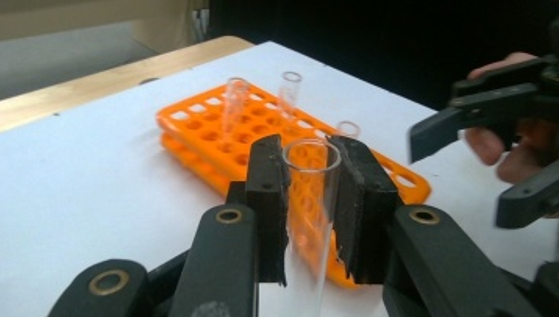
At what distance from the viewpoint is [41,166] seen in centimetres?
31.6

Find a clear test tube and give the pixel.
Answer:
(309, 206)

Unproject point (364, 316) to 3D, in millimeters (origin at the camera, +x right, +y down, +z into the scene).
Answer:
(62, 116, 250)

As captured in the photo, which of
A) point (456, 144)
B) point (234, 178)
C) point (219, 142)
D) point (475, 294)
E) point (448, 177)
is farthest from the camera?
point (456, 144)

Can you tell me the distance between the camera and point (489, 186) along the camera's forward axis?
0.386 metres

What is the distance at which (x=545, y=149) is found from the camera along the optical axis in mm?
239

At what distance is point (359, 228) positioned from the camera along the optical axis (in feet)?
0.270

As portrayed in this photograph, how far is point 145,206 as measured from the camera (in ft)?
0.976

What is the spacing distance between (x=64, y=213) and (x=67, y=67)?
185.9 cm

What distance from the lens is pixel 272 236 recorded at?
84 mm

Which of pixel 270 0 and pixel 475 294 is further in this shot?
pixel 270 0

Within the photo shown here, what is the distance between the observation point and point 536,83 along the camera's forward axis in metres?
0.226

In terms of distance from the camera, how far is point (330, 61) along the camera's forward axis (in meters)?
1.301

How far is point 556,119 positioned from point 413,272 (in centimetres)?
21.2

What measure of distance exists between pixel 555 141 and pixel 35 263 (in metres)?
0.373

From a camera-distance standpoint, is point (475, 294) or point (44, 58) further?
point (44, 58)

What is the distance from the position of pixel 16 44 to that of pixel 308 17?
1754 mm

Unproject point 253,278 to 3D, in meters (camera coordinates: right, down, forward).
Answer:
(-0.004, 0.020, 0.057)
